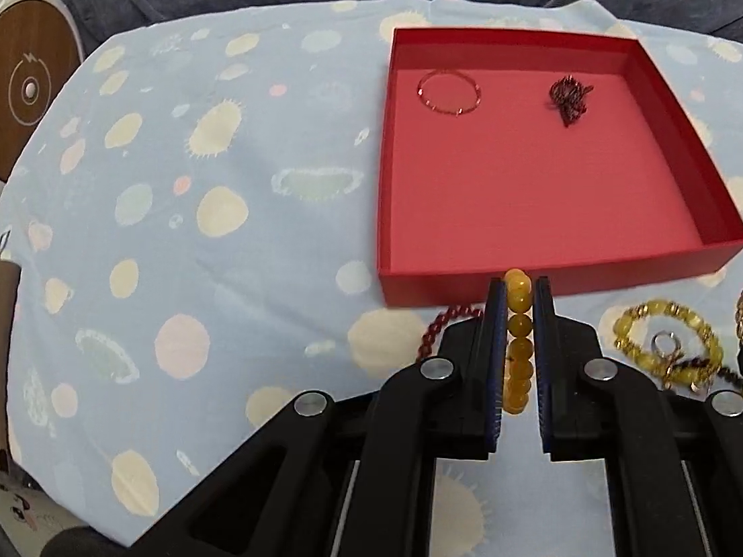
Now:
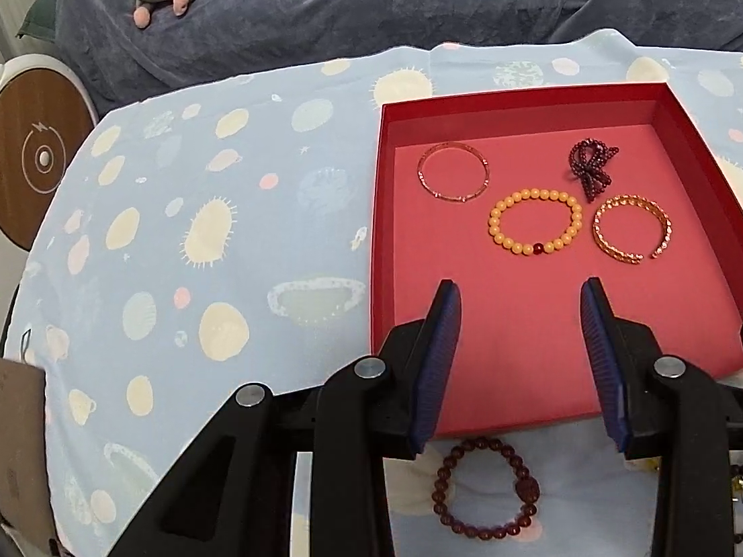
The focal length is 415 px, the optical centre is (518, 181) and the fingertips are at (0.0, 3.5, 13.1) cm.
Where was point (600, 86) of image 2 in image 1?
[582, 35]
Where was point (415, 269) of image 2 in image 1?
[413, 164]
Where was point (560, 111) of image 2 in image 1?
[546, 52]
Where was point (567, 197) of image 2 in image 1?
[547, 121]
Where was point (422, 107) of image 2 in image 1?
[429, 34]
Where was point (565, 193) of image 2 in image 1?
[546, 117]
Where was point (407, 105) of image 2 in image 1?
[415, 32]
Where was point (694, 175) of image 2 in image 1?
[660, 117]
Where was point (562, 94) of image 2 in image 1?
[549, 37]
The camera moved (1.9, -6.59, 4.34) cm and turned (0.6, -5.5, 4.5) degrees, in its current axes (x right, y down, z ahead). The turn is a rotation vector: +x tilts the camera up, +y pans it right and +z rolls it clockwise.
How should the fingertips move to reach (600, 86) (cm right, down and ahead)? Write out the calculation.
Match in image 1: (582, 35)
Lens distortion: too large to triangulate
Depth by eye ≈ 33.3 cm
Right of the camera ≈ 6.8 cm
Down from the camera ≈ -7.9 cm
Offset = (right, down, depth) − fingertips = (6.8, -7.9, 33.3) − (0.0, 3.5, 13.1) = (6.8, -11.4, 20.2) cm
Would closing now pinch that exact spot? no
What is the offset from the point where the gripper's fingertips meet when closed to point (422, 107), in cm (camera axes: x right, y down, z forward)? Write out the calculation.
Match in image 1: (429, 34)
Lens distortion: too large to triangulate
Depth by eye ≈ 32.0 cm
Right of the camera ≈ -7.6 cm
Down from the camera ≈ -5.9 cm
Offset = (right, down, depth) − fingertips = (-7.6, -5.9, 32.0) − (0.0, 3.5, 13.1) = (-7.6, -9.4, 18.9) cm
Would closing now pinch that exact spot? no
